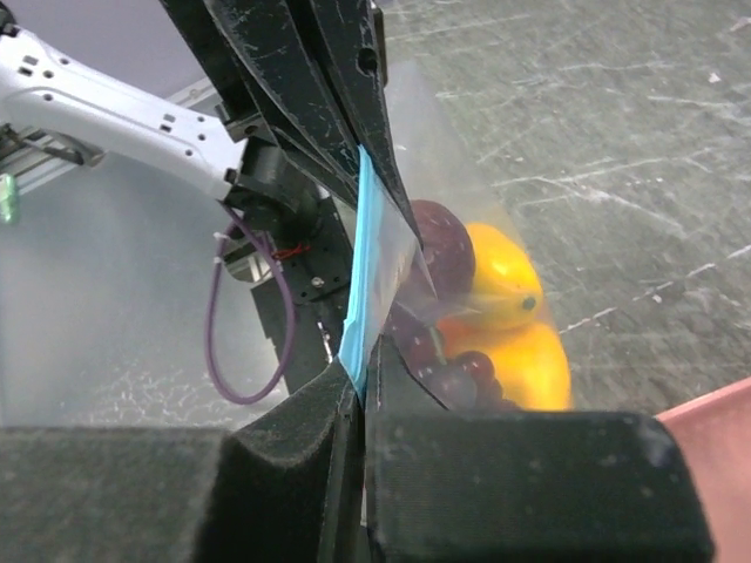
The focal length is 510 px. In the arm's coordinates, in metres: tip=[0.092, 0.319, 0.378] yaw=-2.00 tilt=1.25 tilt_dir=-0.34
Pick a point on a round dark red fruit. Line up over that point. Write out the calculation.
Round dark red fruit: at (458, 278)
Going straight down, the gripper lands at: (490, 435)
Error right in the picture ~ 0.014 m, ignoring height (the point only appears left of the landing spot because of the viewpoint)
Error up in the picture ~ 0.049 m
Picture right, in the arm's axes = (cos(yaw), sin(yaw)) = (cos(-2.00), sin(-2.00)) = (-0.416, -0.909)
Picture up, in the arm's axes = (-sin(yaw), cos(yaw)) = (0.909, -0.416)
Move = error right * picture right + error up * picture up = 0.014 * (-0.416, -0.909) + 0.049 * (0.909, -0.416) = (0.039, -0.033) m
New position = tip + move = (0.092, 0.319) + (0.039, -0.033) = (0.131, 0.286) m
Distance to move = sqrt(0.039**2 + (-0.033)**2) = 0.051 m
Lined up already (within 0.02 m)? 0.051 >= 0.02, so no
